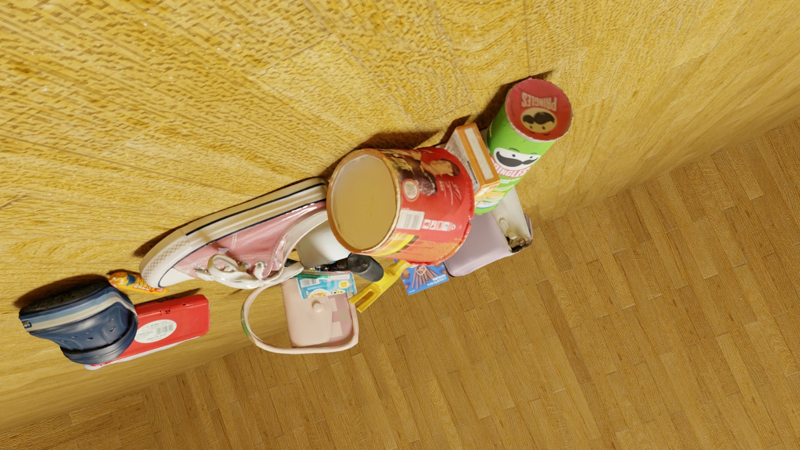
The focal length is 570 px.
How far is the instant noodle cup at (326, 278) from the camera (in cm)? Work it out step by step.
Edge pixels: (297, 283), (353, 277)
Physical span across the view: about 11.2 cm
Span in pixels = sqrt((353 - 297)^2 + (283 - 277)^2) = 56 px
Depth = focal length * physical span / span in pixels = 570 * 11.2 / 56 = 114.0 cm
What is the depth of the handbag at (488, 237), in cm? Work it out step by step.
Edge pixels: (447, 271), (525, 214)
Physical span across the view: about 18.0 cm
Span in pixels = sqrt((525 - 447)^2 + (271 - 214)^2) = 97 px
Depth = focal length * physical span / span in pixels = 570 * 18.0 / 97 = 105.8 cm
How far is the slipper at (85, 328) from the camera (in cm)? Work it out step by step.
Edge pixels: (20, 319), (137, 319)
Physical span across the view: about 15.1 cm
Span in pixels = 137 - 20 = 117 px
Depth = focal length * physical span / span in pixels = 570 * 15.1 / 117 = 73.6 cm
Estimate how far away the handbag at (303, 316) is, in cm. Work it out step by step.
Edge pixels: (241, 318), (357, 313)
Physical span across the view: about 24.0 cm
Span in pixels = sqrt((357 - 241)^2 + (318 - 313)^2) = 116 px
Depth = focal length * physical span / span in pixels = 570 * 24.0 / 116 = 117.9 cm
